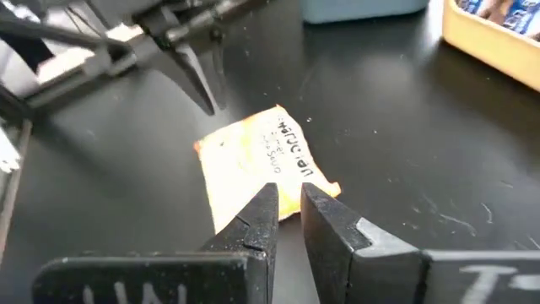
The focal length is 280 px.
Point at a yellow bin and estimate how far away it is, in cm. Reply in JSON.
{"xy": [509, 51], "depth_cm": 25.6}
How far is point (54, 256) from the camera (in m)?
0.304
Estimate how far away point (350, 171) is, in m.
0.266
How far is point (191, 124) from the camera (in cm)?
36.6
